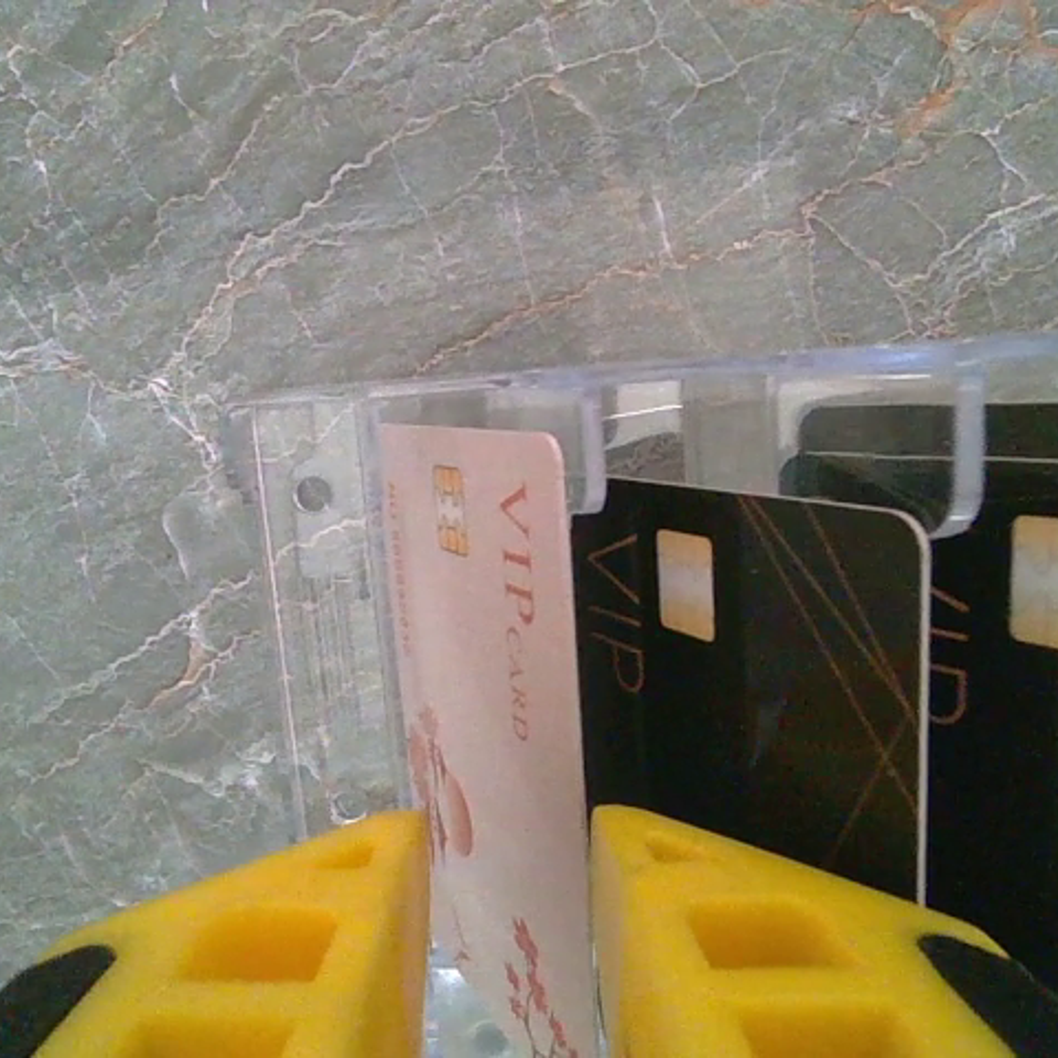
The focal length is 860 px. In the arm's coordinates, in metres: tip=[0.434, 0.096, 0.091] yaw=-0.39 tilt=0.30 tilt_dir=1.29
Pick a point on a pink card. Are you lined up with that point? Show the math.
Pink card: at (483, 662)
Where the gripper would land: (509, 827)
Error right in the picture: about -0.003 m
Error up in the picture: about 0.017 m
Picture right, in the arm's axes = (cos(yaw), sin(yaw)) = (cos(-0.39), sin(-0.39)) = (0.925, -0.380)
Picture up, in the arm's axes = (-sin(yaw), cos(yaw)) = (0.380, 0.925)
Move = error right * picture right + error up * picture up = -0.003 * (0.925, -0.380) + 0.017 * (0.380, 0.925) = (0.004, 0.017) m
Target = tip + move = (0.434, 0.096) + (0.004, 0.017) = (0.438, 0.113) m
Distance to move = sqrt(0.004^2 + 0.017^2) = 0.017 m
Lined up (within 0.02 m)? 0.017 < 0.02, so yes
